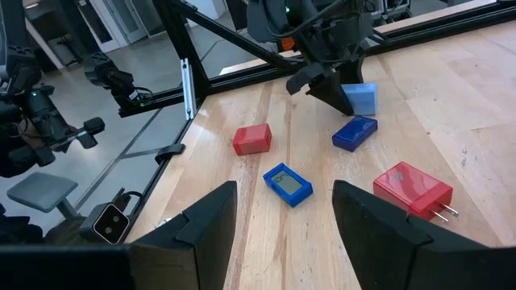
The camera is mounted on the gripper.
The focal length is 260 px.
- If a sideways scanning beam hits the blue clock after the red plug charger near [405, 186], is it travelling toward the left or right?
A. left
B. right
- A. left
- If you subtract the horizontal image position of the red plug charger from that of the blue clock, measured from the left edge, is the result positive?
A. no
B. yes
- A. no
